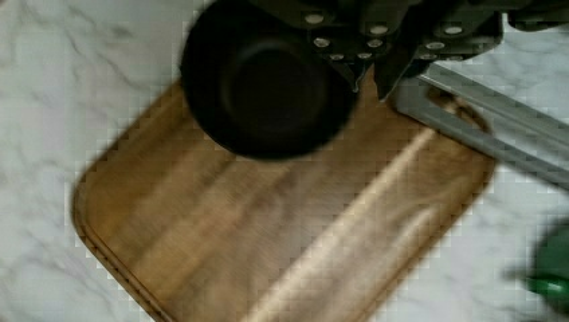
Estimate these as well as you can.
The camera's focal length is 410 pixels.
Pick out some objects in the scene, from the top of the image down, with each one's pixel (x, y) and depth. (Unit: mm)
black bowl: [252, 82], 448 mm
gray metal frame: [412, 101], 428 mm
wooden cutting board: [192, 228], 432 mm

